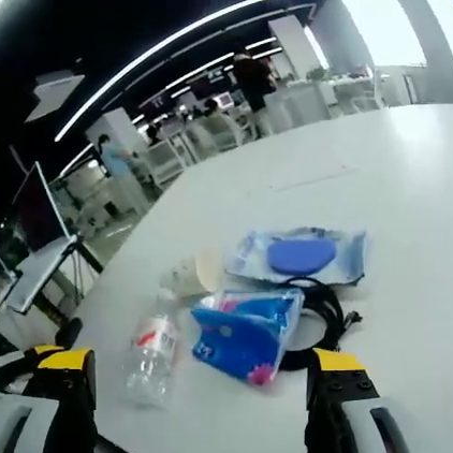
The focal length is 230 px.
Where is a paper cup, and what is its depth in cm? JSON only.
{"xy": [199, 274], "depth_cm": 32.7}
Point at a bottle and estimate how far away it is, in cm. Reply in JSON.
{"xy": [154, 342], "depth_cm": 26.9}
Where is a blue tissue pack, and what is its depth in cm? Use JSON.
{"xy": [249, 326], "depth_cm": 23.2}
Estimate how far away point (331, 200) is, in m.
0.385
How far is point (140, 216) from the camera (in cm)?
388.7
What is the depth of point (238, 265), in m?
0.359
